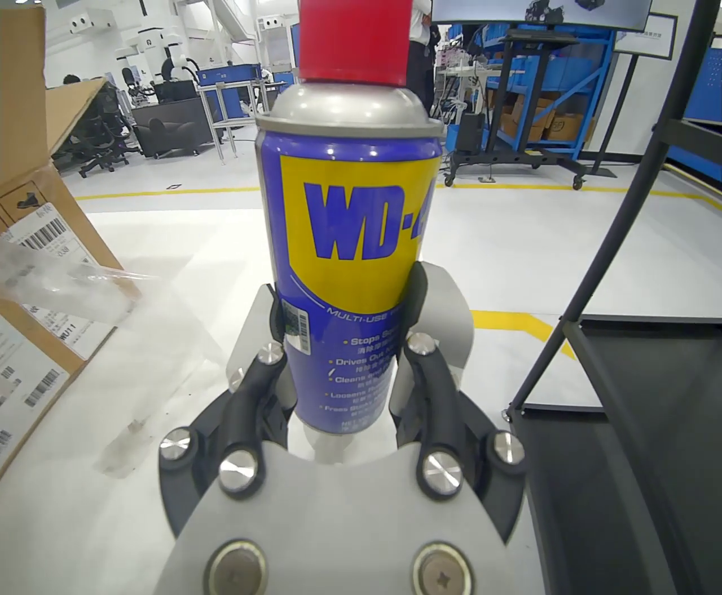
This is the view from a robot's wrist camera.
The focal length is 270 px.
Is the point at (x=399, y=105) nearer to the point the photo was taken from than the point at (x=586, y=60)?

yes

Which sits closer to the camera, the point at (x=207, y=31) or the point at (x=598, y=238), in this frame?

the point at (x=598, y=238)

Estimate how far the point at (x=593, y=452) lies from the point at (x=586, y=60) in the physical scene. Answer in m. A rough figure will do.

about 3.3 meters

